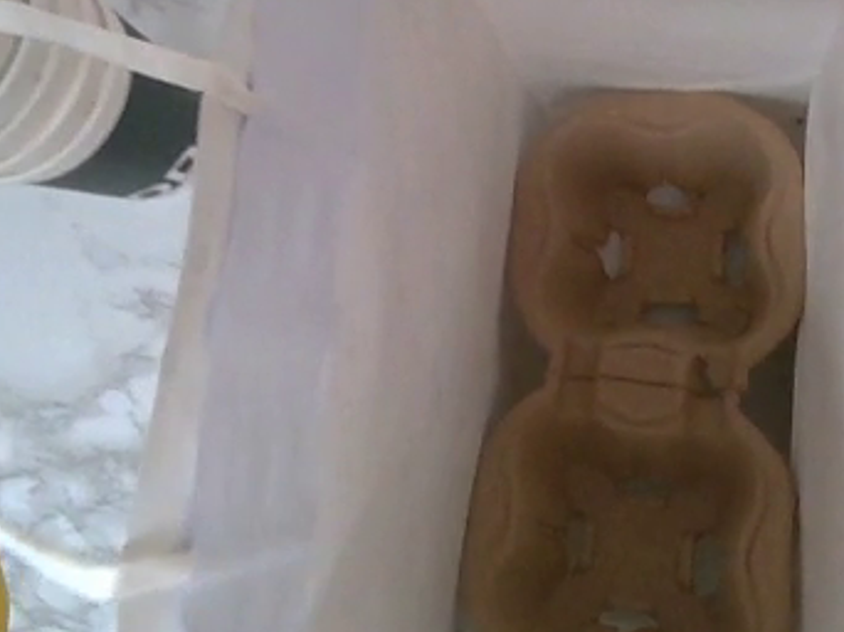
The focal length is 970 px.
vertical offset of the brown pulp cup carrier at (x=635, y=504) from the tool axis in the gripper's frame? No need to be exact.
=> Move the gripper 18 cm down.
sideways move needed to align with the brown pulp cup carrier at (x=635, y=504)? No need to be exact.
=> Estimate: 6 cm to the right.
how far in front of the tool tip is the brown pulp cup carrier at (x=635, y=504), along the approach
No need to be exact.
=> That'd be 21 cm.
